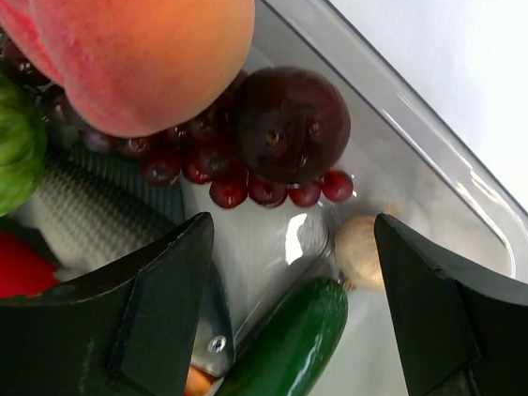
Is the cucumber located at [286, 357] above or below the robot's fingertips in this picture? below
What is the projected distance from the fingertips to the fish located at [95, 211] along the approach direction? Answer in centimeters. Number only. 2.9
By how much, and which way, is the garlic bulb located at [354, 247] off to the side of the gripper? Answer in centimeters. 3.2 to the right
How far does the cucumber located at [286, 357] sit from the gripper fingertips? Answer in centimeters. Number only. 10.4
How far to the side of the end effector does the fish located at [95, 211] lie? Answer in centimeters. 10.8 to the left
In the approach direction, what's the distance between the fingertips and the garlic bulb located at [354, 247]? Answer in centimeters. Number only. 2.3
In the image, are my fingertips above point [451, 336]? yes
